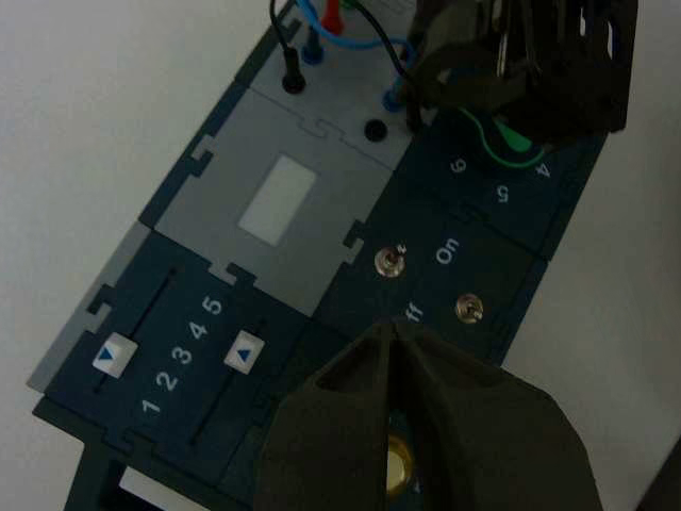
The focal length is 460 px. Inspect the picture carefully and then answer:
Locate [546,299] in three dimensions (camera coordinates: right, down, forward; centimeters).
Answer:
(16.4, 3.5, 35.7)

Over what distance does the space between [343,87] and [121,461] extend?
23.7cm

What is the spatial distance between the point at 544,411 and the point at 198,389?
205 mm

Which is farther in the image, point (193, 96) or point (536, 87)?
point (193, 96)

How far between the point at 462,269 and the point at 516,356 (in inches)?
4.93

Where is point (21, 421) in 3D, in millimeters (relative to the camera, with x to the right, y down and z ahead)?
(-211, 110, 314)

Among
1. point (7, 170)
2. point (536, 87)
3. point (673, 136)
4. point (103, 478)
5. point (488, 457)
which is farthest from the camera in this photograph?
point (673, 136)

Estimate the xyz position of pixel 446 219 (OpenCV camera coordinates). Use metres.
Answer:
(0.063, -0.021, 0.270)

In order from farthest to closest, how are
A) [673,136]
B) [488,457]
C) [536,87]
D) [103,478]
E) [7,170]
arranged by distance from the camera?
[673,136]
[7,170]
[103,478]
[536,87]
[488,457]

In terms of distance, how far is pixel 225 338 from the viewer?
25.0cm

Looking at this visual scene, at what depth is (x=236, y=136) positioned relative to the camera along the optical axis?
0.27 metres

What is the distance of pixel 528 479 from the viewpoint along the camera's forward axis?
0.221 feet

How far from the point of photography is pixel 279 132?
0.27m

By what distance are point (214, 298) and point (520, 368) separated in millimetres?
237

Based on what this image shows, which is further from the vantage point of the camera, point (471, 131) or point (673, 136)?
point (673, 136)

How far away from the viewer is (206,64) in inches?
14.28

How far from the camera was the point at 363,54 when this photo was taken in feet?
0.92

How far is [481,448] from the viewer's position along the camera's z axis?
7.0 centimetres

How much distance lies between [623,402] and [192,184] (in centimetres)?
35.6

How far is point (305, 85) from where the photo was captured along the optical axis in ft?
0.90

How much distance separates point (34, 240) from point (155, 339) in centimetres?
15.5

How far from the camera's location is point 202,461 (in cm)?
23.9
